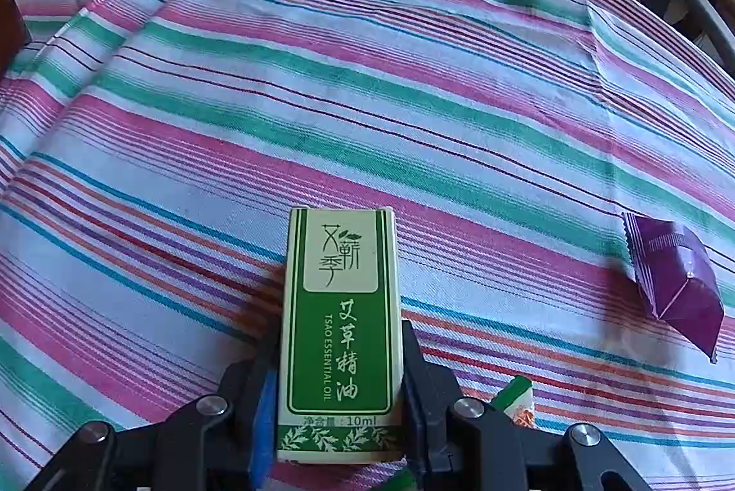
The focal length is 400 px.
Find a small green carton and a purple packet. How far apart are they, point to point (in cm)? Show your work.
Small green carton: pixel (341, 366), depth ≈ 9.3 cm
Purple packet: pixel (663, 272), depth ≈ 11.3 cm
Offset across the image ≈ 12.5 cm
Depth offset = 11.3 − 9.3 = 2.0 cm
Total distance = √(offset across the image² + depth offset²) = √(12.5² + 2.0²) = 12.7 cm
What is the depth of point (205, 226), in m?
0.143
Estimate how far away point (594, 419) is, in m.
0.113
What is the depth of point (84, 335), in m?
0.119
